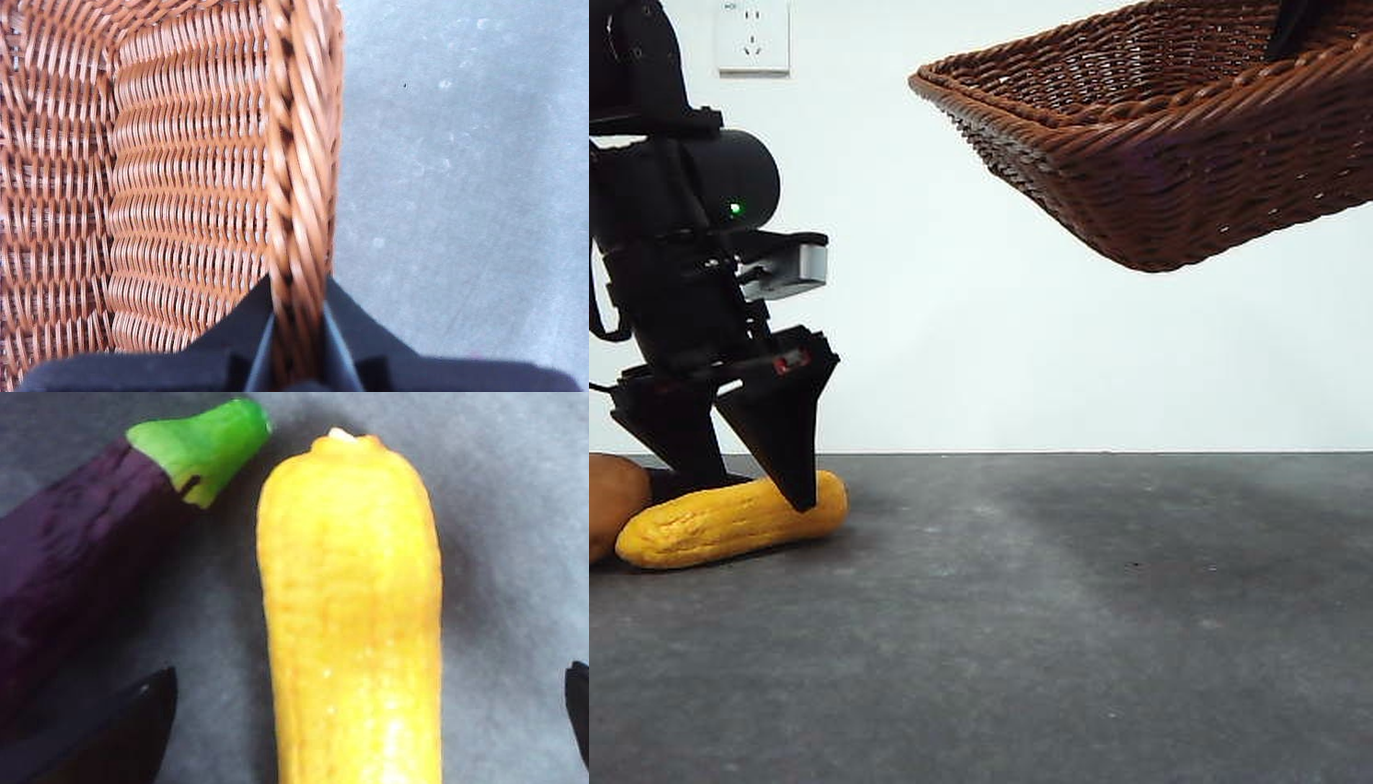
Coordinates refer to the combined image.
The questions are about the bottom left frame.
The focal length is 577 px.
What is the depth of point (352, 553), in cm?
12.6
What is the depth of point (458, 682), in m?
0.166
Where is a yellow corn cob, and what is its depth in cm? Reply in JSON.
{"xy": [354, 656], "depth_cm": 12.6}
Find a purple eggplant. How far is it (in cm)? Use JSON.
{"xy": [70, 555], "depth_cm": 13.3}
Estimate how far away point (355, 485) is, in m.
0.130
